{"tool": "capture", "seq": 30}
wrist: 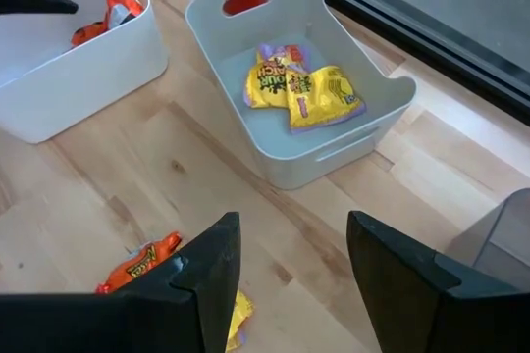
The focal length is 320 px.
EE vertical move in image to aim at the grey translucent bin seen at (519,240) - Down
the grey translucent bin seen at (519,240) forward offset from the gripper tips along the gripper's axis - 12.7 centimetres
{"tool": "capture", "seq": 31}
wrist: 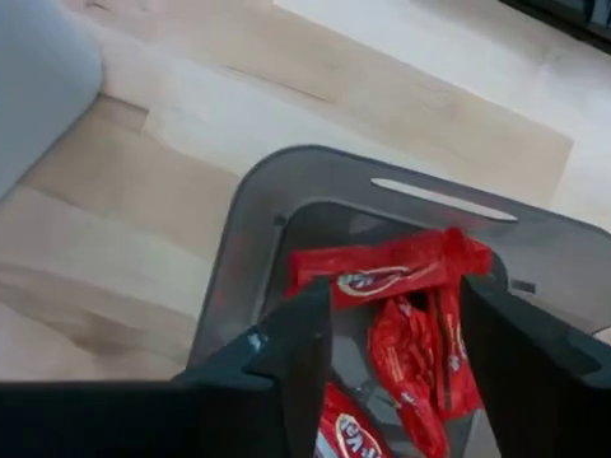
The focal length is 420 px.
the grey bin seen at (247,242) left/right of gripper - Left
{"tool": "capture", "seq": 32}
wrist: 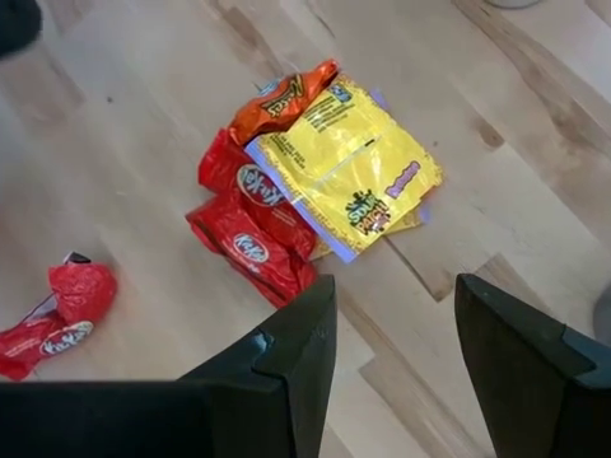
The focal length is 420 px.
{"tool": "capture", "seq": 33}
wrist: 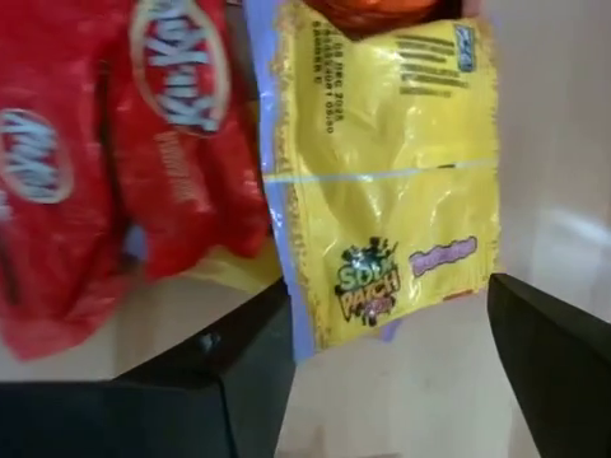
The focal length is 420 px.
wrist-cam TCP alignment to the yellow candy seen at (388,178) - Left 0.5 centimetres, up 3.1 centimetres
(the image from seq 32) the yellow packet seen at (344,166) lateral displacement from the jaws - Left 2.2 centimetres
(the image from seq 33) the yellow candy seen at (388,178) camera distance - 10.1 centimetres
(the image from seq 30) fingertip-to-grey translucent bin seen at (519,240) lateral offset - Right 19.0 centimetres
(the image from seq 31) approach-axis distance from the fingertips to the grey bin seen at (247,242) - 3.5 centimetres
